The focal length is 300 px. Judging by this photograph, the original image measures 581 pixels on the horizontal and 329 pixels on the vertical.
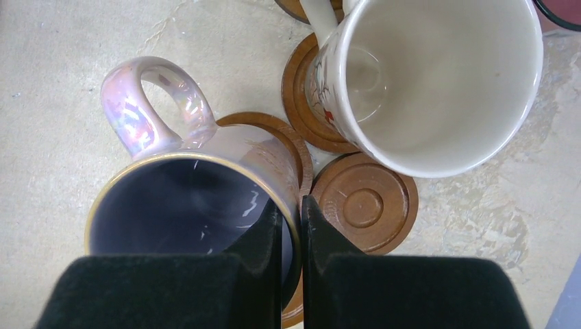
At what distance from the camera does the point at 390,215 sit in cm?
29.0

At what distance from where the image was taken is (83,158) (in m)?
0.250

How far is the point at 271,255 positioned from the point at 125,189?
0.259 feet

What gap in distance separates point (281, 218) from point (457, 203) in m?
0.263

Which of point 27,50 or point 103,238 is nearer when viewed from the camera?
point 103,238

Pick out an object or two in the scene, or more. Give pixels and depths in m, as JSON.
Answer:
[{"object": "purple-inside cup", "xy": [192, 205], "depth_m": 0.169}, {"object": "cream cup", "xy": [438, 75], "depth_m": 0.187}]

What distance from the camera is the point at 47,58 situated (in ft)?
0.756

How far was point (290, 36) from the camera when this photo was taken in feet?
0.821

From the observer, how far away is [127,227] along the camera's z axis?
131 mm

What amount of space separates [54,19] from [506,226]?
46.2 centimetres

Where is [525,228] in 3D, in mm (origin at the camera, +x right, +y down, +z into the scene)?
(255, 66, 326)

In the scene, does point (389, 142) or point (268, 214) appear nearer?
point (268, 214)

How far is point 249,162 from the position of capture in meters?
0.120

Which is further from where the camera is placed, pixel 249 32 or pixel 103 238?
pixel 249 32

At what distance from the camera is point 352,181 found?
0.278m

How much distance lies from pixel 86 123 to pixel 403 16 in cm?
25.2

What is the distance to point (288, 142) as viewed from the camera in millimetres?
260

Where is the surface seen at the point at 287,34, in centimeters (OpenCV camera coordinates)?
(-0.7, -11.3, 25.0)
